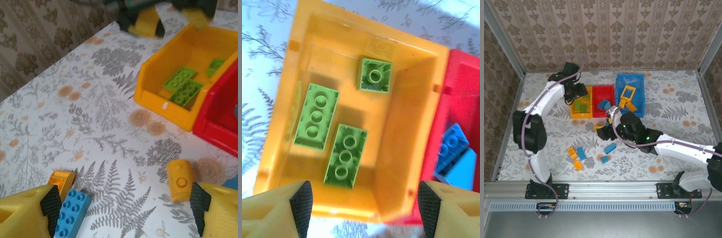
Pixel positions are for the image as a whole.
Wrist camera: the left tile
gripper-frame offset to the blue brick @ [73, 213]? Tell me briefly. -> Looks like 0.069 m left, 0.160 m down and 0.117 m forward.
